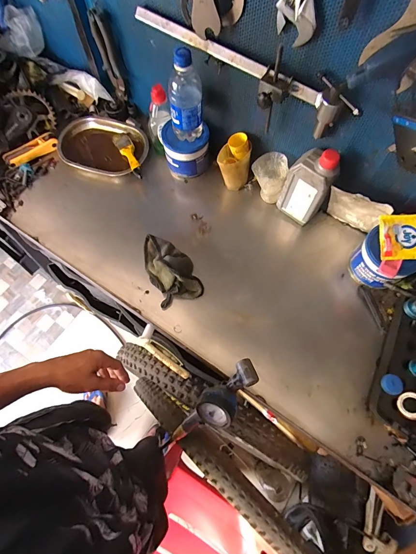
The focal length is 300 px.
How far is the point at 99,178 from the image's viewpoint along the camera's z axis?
741mm

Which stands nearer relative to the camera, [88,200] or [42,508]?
[42,508]

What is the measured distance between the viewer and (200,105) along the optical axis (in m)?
0.582

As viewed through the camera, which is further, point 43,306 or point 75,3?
point 43,306

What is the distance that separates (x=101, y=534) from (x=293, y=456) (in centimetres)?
57.3

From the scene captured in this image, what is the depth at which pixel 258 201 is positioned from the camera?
699 mm

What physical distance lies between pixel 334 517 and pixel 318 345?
734 millimetres

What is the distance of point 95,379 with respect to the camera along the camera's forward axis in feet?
1.683

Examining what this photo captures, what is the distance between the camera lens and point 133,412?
50.33 inches

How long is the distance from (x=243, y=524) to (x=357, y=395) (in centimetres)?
53.9

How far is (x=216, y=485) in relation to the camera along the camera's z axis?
61.5 cm

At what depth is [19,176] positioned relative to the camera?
72.1 cm

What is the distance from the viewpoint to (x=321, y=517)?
38.24 inches

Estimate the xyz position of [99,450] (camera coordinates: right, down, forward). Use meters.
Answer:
(-0.184, 0.295, 0.517)

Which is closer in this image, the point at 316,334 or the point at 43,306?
the point at 316,334

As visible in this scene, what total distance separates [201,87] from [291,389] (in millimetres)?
587

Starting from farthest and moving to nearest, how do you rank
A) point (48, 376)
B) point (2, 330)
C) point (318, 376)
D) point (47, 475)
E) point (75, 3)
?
point (2, 330), point (75, 3), point (318, 376), point (48, 376), point (47, 475)

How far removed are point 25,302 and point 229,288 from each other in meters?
1.249

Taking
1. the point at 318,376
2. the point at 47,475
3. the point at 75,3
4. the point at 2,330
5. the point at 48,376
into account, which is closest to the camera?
the point at 47,475

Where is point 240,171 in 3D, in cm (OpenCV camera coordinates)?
(7.1, -22.8, 65.6)

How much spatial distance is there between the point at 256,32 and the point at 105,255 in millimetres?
483

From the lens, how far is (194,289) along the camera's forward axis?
0.597 meters

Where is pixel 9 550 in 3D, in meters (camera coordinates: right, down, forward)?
(-0.134, 0.184, 0.204)
